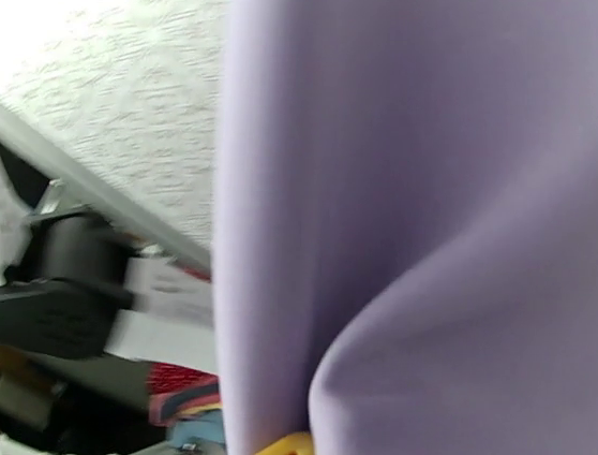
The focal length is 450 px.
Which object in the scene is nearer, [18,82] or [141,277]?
[141,277]

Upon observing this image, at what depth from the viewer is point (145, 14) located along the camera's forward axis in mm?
474

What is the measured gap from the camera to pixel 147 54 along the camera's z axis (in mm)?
509

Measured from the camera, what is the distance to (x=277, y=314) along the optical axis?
8.0cm

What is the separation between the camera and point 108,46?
499mm

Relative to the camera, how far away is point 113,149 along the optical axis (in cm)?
60.4

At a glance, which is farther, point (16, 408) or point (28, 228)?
point (16, 408)

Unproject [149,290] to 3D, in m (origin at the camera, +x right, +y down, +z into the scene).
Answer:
(-0.098, 0.040, 0.281)

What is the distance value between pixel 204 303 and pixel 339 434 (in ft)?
0.819

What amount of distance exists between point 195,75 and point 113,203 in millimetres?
249

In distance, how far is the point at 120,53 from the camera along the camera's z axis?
1.661 feet

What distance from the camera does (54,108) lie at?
1.822ft

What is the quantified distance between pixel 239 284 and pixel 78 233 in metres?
0.233

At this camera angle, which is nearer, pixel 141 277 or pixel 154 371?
pixel 141 277

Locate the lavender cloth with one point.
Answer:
(445, 221)

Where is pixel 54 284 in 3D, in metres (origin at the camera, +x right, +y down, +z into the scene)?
(-0.150, 0.034, 0.242)

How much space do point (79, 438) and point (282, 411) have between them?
296.3 cm

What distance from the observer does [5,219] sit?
243mm
